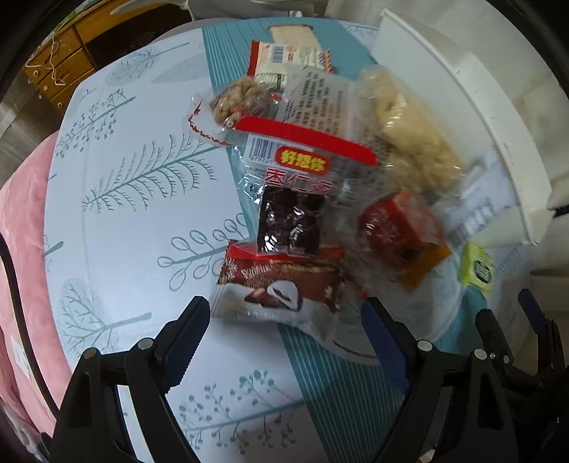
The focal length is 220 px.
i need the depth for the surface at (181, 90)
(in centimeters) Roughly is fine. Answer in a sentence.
The surface at (181, 90) lies at roughly 17 centimeters from the camera.
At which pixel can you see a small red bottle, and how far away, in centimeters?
I can't answer that: there isn't a small red bottle in the photo.
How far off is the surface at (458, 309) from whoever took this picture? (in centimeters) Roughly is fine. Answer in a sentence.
The camera is separated from the surface at (458, 309) by 16 centimeters.
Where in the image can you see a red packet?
(398, 228)
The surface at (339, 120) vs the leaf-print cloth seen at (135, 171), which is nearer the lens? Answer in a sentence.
Weighing the surface at (339, 120) against the leaf-print cloth seen at (135, 171) for camera distance, the nearer is the surface at (339, 120).
